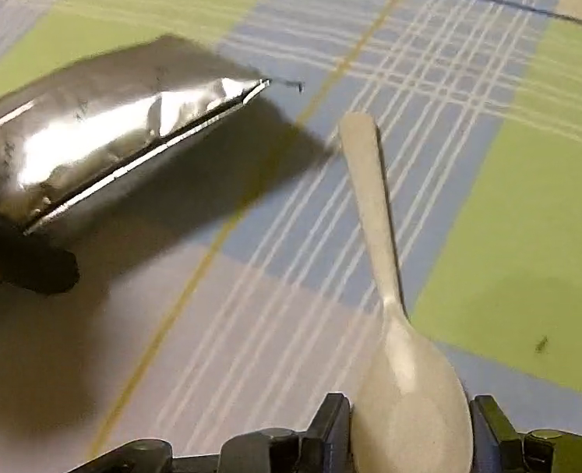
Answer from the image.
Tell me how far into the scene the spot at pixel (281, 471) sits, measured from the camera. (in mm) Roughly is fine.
95

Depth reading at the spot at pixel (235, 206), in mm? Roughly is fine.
218

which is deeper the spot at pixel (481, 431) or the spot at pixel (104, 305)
spot at pixel (104, 305)

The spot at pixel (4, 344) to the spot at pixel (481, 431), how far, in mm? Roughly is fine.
182

